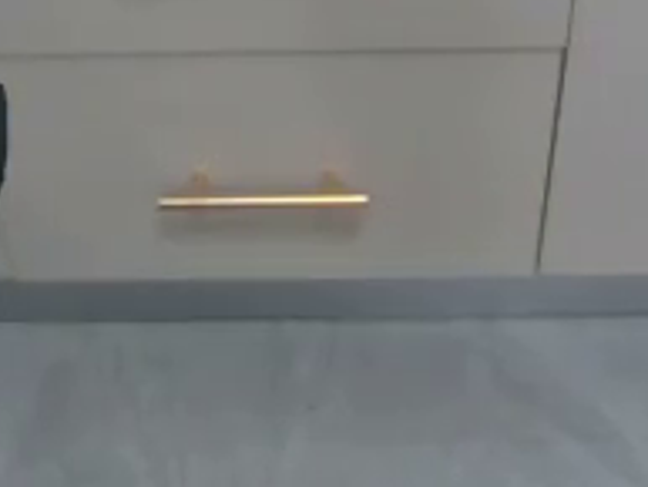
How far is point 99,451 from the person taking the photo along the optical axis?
0.876 meters

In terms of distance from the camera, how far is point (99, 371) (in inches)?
36.56

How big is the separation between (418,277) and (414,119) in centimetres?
18.4

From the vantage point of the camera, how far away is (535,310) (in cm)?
94.4

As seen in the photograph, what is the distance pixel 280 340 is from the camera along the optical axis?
937 millimetres

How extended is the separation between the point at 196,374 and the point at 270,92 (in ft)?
0.897

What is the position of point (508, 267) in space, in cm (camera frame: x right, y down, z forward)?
(15.1, 1.8, 90.3)

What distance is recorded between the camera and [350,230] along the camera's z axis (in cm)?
87.0

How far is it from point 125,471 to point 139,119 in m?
0.275

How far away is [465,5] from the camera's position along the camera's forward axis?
69.9cm

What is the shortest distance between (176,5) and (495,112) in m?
0.235

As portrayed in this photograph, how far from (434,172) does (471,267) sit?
0.119 metres

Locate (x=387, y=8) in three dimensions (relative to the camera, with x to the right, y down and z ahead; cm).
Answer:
(4.2, -15.2, 70.1)

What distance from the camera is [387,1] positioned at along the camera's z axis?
2.284ft

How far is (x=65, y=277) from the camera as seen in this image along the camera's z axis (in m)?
0.921

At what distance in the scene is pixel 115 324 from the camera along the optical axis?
0.962 meters

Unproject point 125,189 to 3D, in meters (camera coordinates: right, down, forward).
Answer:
(-0.149, -0.042, 0.836)

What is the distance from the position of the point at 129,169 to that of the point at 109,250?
0.100 m
